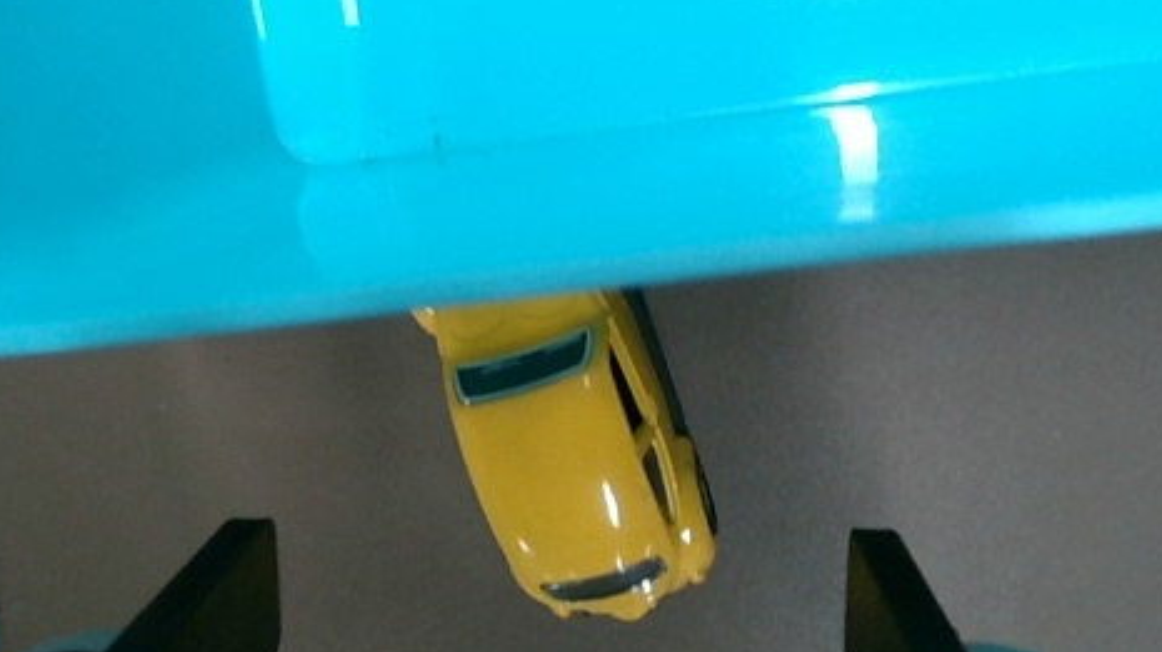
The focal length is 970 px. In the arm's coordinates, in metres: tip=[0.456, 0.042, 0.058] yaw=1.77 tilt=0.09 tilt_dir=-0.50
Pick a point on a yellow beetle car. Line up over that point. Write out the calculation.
Yellow beetle car: at (576, 443)
Spot straight below the gripper: (585, 492)
Error right in the image ≈ -0.001 m
Error up in the image ≈ 0.010 m
Image right, in the arm's axes = (cos(yaw), sin(yaw)) = (cos(1.77), sin(1.77)) = (-0.198, 0.980)
Image up, in the arm's axes = (-sin(yaw), cos(yaw)) = (-0.980, -0.198)
Move = error right · image right + error up · image up = -0.001 · (-0.198, 0.980) + 0.010 · (-0.980, -0.198) = (-0.010, -0.003) m
Target = tip + move = (0.456, 0.042) + (-0.010, -0.003) = (0.446, 0.039) m
Length of the move = √((-0.010)² + (-0.003)²) = 0.010 m
Already lined up (within 0.02 m)? 0.010 < 0.02, so yes
